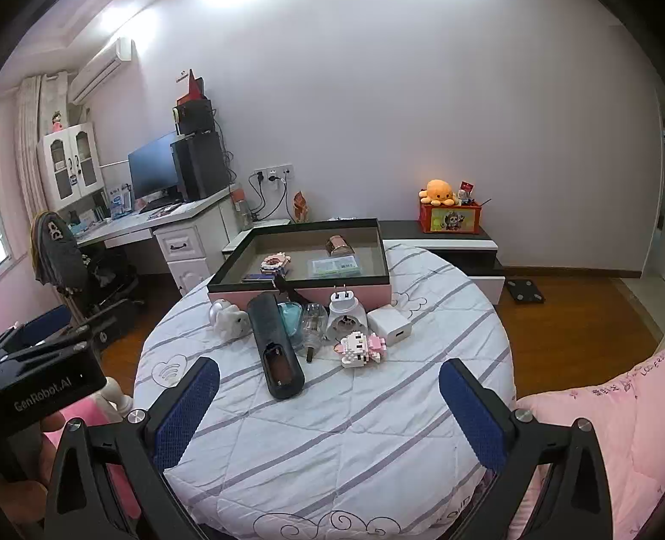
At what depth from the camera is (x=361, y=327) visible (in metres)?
0.337

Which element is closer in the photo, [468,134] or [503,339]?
[503,339]

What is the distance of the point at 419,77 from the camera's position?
112.1cm

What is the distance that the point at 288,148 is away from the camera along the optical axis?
143.5 centimetres

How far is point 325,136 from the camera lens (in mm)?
1378

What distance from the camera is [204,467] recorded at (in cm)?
18.5

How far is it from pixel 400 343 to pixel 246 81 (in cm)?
164.6

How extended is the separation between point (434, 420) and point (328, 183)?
146.9cm

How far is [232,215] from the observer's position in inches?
58.89

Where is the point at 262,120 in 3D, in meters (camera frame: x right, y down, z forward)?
(-0.407, -0.900, 1.354)

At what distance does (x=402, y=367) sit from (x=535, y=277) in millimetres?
1927

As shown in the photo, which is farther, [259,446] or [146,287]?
[146,287]

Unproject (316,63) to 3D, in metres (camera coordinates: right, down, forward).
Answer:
(-0.081, -1.171, 1.149)

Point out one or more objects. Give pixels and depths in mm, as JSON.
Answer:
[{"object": "black case", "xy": [276, 345], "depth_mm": 299}]

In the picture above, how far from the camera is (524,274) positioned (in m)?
1.577

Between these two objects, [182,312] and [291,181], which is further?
[291,181]

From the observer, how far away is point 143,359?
320mm

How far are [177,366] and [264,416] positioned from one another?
0.163 meters
